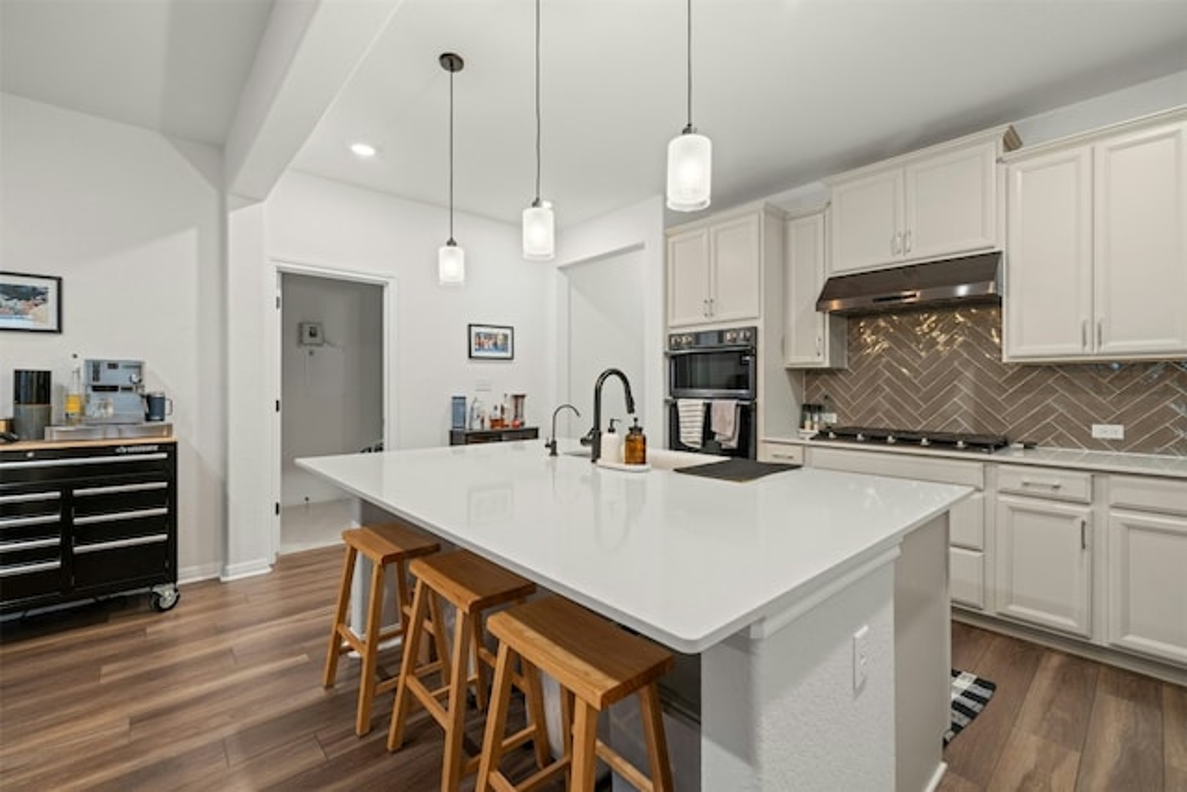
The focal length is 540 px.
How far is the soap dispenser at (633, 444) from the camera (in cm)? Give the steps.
Opposite edges: (635, 416), (635, 466)
Real size ≈ 18.2 cm
Size in pixels = 466 - 416 = 50 px
Depth = focal length * real size / size in pixels = 540 * 18.2 / 50 = 196.6 cm
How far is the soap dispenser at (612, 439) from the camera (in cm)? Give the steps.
Opposite edges: (612, 418), (610, 465)
Real size ≈ 17.8 cm
Size in pixels = sqrt((612 - 610)^2 + (465 - 418)^2) = 47 px
Depth = focal length * real size / size in pixels = 540 * 17.8 / 47 = 204.5 cm
